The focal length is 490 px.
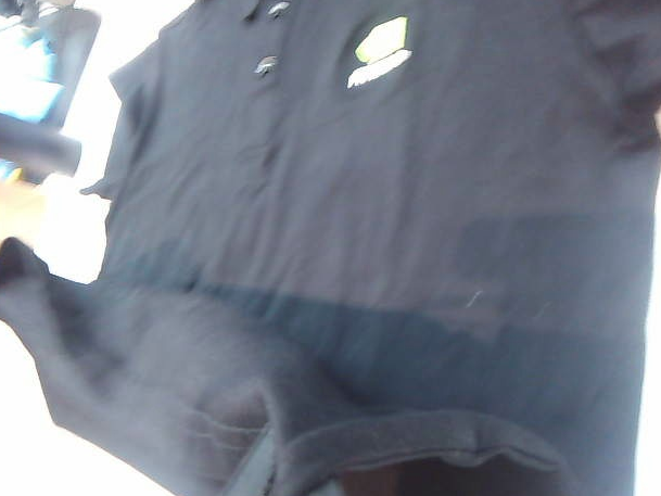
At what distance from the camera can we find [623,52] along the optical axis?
187 millimetres

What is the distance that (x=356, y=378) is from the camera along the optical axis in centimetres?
24.2

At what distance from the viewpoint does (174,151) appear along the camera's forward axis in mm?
463

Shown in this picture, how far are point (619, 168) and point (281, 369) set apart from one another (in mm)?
164

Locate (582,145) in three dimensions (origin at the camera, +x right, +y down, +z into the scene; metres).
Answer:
(0.097, -0.039, 0.189)

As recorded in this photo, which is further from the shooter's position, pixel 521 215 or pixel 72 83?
pixel 72 83

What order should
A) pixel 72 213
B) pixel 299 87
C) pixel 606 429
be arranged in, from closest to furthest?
1. pixel 606 429
2. pixel 299 87
3. pixel 72 213

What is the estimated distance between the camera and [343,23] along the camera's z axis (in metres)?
0.324

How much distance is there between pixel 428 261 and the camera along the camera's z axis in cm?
22.6

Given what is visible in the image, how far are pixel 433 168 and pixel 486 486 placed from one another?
0.450ft

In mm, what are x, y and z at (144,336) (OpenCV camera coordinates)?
(-115, 55, 310)

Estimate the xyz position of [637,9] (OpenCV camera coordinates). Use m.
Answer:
(0.118, -0.092, 0.186)

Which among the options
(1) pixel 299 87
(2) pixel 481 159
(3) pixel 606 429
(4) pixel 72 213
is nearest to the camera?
(3) pixel 606 429

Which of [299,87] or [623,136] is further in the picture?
[299,87]

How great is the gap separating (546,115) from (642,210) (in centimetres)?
5.5

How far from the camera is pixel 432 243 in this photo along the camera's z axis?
0.226 metres

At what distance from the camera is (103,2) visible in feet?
2.569

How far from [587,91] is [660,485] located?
0.141m

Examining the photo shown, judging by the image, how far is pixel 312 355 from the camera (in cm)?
26.1

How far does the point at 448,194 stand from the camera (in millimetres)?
226

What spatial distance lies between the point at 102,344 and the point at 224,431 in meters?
0.137

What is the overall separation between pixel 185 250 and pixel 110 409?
0.441 feet

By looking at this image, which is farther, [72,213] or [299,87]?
[72,213]
